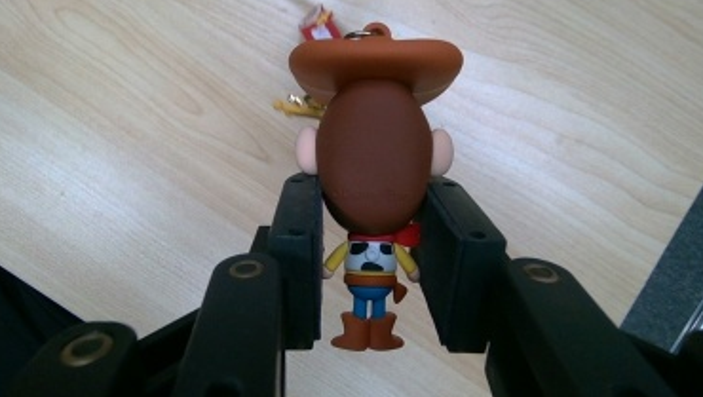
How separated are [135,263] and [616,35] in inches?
12.52

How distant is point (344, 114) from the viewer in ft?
0.31

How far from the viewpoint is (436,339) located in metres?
0.24

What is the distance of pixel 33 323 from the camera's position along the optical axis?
0.767 feet

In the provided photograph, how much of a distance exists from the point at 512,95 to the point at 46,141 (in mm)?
274

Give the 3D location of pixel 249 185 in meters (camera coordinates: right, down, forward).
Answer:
(-0.059, -0.008, 0.237)

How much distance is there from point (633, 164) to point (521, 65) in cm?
9.1

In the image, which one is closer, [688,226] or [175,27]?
[175,27]

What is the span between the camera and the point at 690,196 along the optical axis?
0.846ft

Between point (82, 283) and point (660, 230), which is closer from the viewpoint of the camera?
point (82, 283)

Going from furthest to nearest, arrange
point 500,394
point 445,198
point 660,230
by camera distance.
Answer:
point 660,230
point 445,198
point 500,394

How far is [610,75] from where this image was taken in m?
0.26

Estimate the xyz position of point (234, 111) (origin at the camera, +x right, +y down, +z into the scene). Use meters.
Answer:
(-0.068, -0.051, 0.237)

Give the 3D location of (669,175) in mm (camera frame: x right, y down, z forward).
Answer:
(193, -14, 257)

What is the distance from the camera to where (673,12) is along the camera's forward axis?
0.26m

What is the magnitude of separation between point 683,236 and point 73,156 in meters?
1.20

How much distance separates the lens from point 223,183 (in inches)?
9.27

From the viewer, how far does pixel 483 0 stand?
0.823 feet

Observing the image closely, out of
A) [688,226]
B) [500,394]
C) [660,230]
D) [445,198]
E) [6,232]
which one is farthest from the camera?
[688,226]

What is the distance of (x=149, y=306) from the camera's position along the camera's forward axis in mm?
230

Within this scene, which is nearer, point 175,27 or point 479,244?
point 479,244

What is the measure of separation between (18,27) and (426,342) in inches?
11.81

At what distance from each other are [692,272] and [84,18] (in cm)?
124.2
